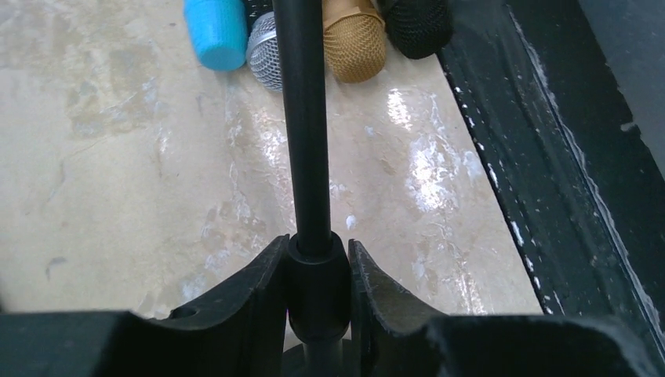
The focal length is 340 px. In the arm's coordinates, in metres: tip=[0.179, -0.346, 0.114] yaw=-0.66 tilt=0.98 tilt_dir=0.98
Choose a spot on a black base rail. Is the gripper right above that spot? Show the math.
Black base rail: at (549, 158)
Spot straight below the gripper: (319, 246)
Gap right in the image ~ 0.156 m
Gap up in the image ~ 0.063 m
Image right, in the arm's axes = (cos(yaw), sin(yaw)) = (cos(-0.66), sin(-0.66)) = (0.790, -0.613)
Image up, in the arm's axes = (-sin(yaw), cos(yaw)) = (0.613, 0.790)
Move = gap right * image right + gap up * image up = 0.156 * (0.790, -0.613) + 0.063 * (0.613, 0.790) = (0.162, -0.046) m
Goal = tip + move = (0.179, -0.346) + (0.162, -0.046) = (0.341, -0.392) m
Length of the move = sqrt(0.162**2 + (-0.046)**2) = 0.168 m
Lined up (within 0.02 m)? 0.168 >= 0.02, so no
